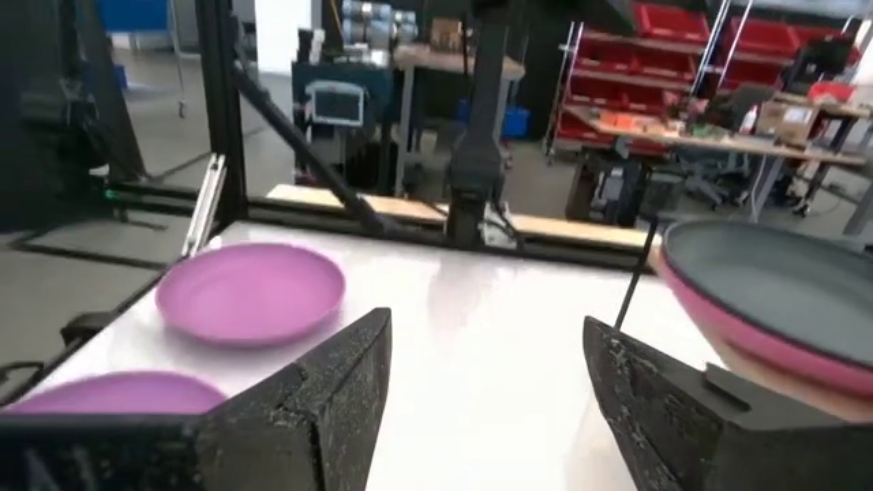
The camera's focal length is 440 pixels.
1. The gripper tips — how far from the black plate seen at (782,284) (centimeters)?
about 33.8 cm
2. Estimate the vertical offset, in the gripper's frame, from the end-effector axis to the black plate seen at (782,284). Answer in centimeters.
down by 8.8 cm
